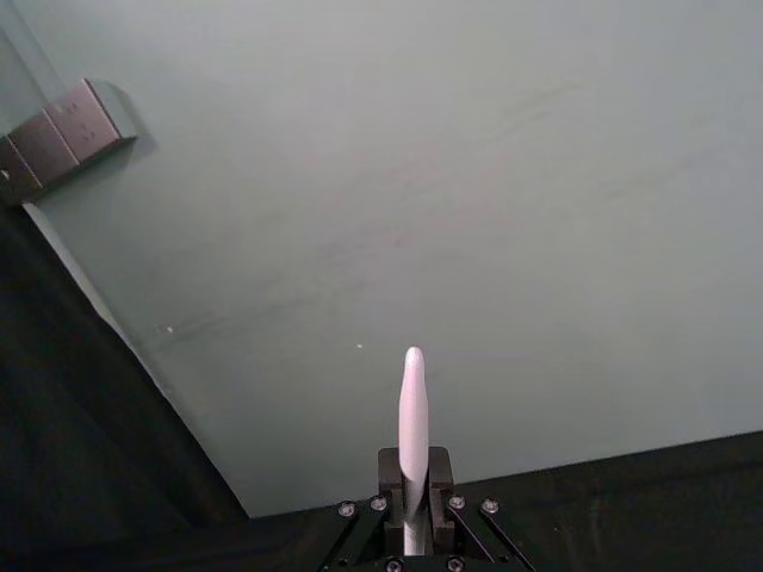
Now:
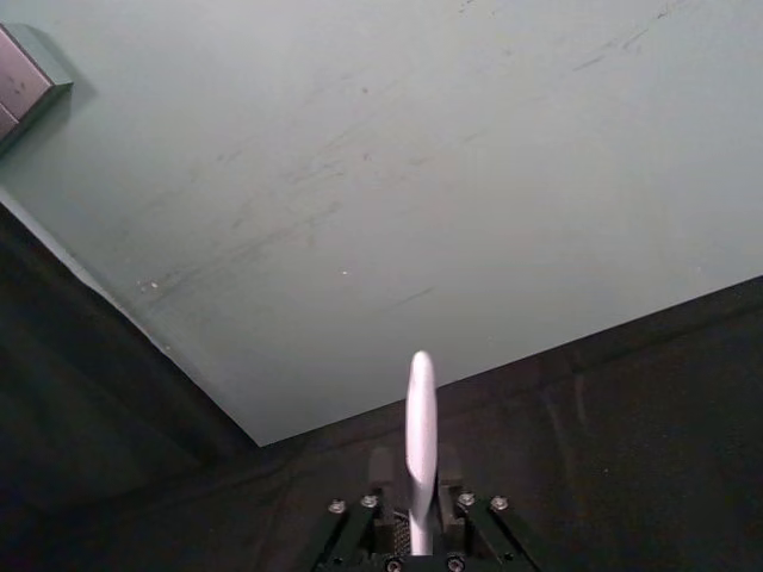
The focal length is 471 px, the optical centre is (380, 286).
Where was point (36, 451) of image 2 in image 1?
[17, 483]
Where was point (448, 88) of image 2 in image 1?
[486, 193]
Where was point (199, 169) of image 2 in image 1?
[238, 229]
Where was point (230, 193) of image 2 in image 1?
[263, 255]
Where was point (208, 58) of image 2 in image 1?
[267, 133]
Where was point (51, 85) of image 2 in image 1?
[119, 137]
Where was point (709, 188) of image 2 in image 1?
[719, 318]
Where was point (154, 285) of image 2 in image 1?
[169, 329]
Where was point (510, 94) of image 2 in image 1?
[542, 207]
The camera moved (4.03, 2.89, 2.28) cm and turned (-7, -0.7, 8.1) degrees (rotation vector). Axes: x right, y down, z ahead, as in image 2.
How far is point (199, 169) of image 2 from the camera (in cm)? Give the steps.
In image 1: (238, 229)
Lens distortion: small
Without the rotation = (238, 229) rotated by (7, 0.7, -8.1) degrees = (231, 191)
Parallax in x = 231 - 199 = 32 px
Pixels from centre = 231 - 380 = -149 px
Depth = (focal length · move right - pixels from centre · move ahead) / parallax = (471 · 4.03 - (-149) · 2.28) / 32 = (1898.13 - (-339.72)) / 32 = 2237.85 / 32 = 69.9 cm
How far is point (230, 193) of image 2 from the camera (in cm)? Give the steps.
In image 1: (263, 255)
Lens distortion: small
Without the rotation = (263, 255) rotated by (7, 0.7, -8.1) degrees = (260, 214)
Parallax in x = 260 - 230 = 30 px
Pixels from centre = 260 - 380 = -120 px
Depth = (focal length · move right - pixels from centre · move ahead) / parallax = (471 · 4.03 - (-120) · 2.28) / 30 = (1898.13 - (-273.6)) / 30 = 2171.73 / 30 = 72.4 cm
